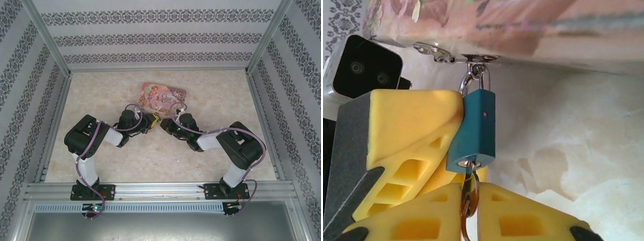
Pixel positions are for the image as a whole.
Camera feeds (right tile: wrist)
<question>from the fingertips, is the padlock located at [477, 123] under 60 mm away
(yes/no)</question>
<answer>Yes.</answer>
